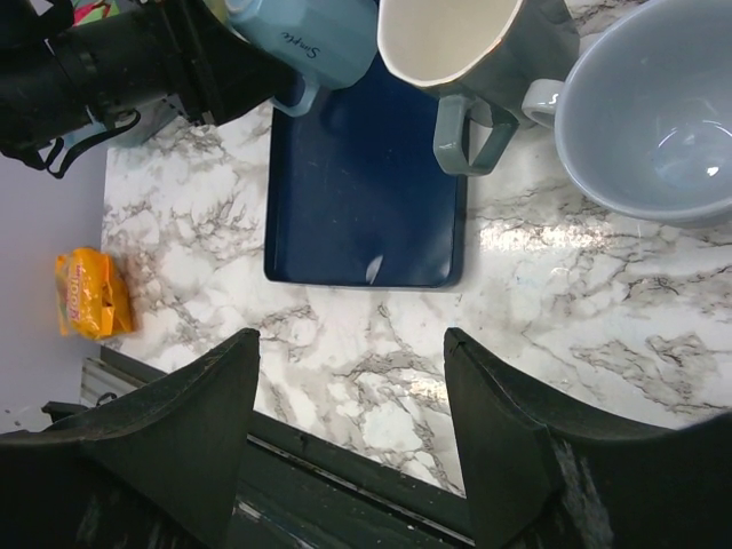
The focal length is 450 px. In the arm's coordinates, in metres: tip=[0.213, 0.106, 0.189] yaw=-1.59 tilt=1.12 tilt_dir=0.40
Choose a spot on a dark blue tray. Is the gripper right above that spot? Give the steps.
Dark blue tray: at (364, 211)
Where the gripper would land: (542, 326)
Offset right in the picture ~ -0.143 m
Offset up in the picture ~ 0.096 m
Picture right, in the arm's axes = (cos(yaw), sin(yaw)) = (cos(-1.59), sin(-1.59)) = (-0.019, -1.000)
Picture up, in the arm's axes = (-sin(yaw), cos(yaw)) = (1.000, -0.019)
Move = offset right * picture right + offset up * picture up = -0.143 * (-0.019, -1.000) + 0.096 * (1.000, -0.019) = (0.099, 0.141) m
New position = tip + move = (0.213, 0.106) + (0.099, 0.141) = (0.312, 0.247) m
Length of the move = sqrt(0.099**2 + 0.141**2) = 0.172 m
Lined up (within 0.02 m)? 0.172 >= 0.02, so no
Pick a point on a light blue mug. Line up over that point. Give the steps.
Light blue mug: at (324, 39)
Where the gripper would land: (542, 326)
Offset right in the picture ~ -0.143 m
Offset up in the picture ~ 0.229 m
Picture right, in the arm's axes = (cos(yaw), sin(yaw)) = (cos(-1.59), sin(-1.59)) = (-0.019, -1.000)
Picture up, in the arm's axes = (-sin(yaw), cos(yaw)) = (1.000, -0.019)
Move = offset right * picture right + offset up * picture up = -0.143 * (-0.019, -1.000) + 0.229 * (1.000, -0.019) = (0.232, 0.139) m
New position = tip + move = (0.213, 0.106) + (0.232, 0.139) = (0.445, 0.245) m
Length of the move = sqrt(0.232**2 + 0.139**2) = 0.270 m
Lined up before the move (within 0.02 m)? 0.270 >= 0.02, so no
